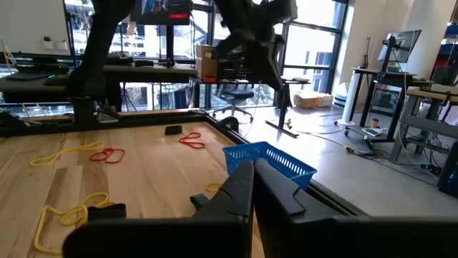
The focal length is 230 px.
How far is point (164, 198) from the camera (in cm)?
39.0
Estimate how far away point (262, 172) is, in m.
0.087
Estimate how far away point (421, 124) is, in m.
2.252
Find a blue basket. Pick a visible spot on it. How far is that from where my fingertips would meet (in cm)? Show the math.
Where the fingertips would meet: at (255, 169), depth ≈ 10.9 cm
Blue basket: at (298, 168), depth ≈ 43.5 cm
Forward = object depth − fingertip depth = 43.5 − 10.9 = 32.6 cm
Right of the fingertips ≈ 11.1 cm
Down from the fingertips ≈ 5.5 cm
Distance = √(forward² + right² + down²) = √(32.6² + 11.1² + 5.5²) = 34.9 cm
